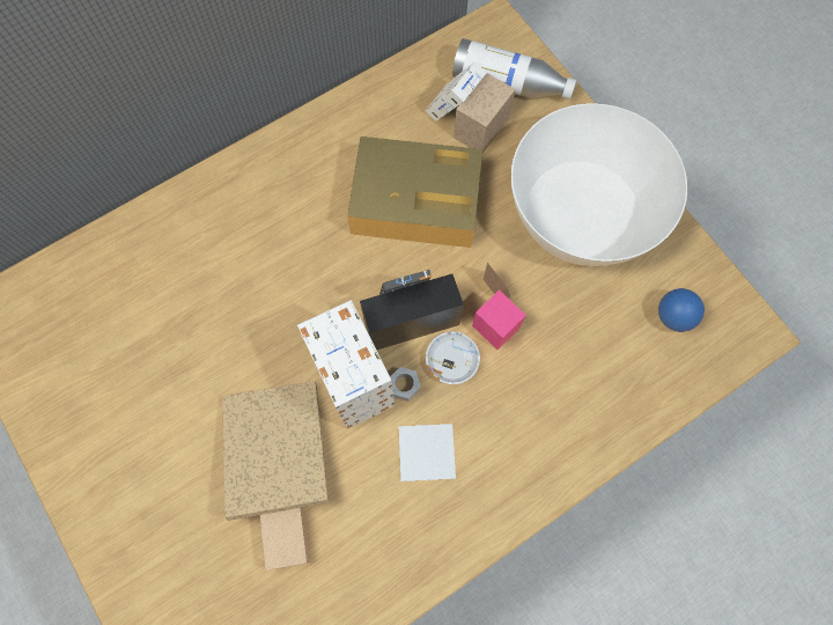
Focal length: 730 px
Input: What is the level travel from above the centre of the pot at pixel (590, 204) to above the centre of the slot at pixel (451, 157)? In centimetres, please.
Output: 20.2cm
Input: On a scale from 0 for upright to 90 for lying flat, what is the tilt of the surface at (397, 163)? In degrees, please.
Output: 90 deg
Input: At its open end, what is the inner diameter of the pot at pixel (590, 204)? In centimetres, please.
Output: 23.1cm
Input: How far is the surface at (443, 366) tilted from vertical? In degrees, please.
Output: 89 deg
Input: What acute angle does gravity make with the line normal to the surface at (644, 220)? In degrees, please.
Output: 65 deg
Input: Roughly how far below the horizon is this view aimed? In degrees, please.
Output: 72 deg
